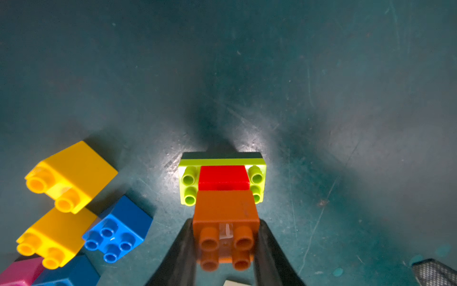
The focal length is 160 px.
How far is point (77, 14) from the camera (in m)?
0.087
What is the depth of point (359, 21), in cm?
9.5
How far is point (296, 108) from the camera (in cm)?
11.0
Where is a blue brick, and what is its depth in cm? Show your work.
Position in the image: (119, 232)
Edges: (99, 217), (135, 247)
Size in pixels = sqrt((135 - 99)**2 + (247 - 217)**2) = 47 px
True size ~ 3.3 cm
Depth = focal length * true size / size in pixels = 160 * 3.3 / 47 = 11.2 cm
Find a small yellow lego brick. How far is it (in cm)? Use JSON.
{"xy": [73, 175], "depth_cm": 9.4}
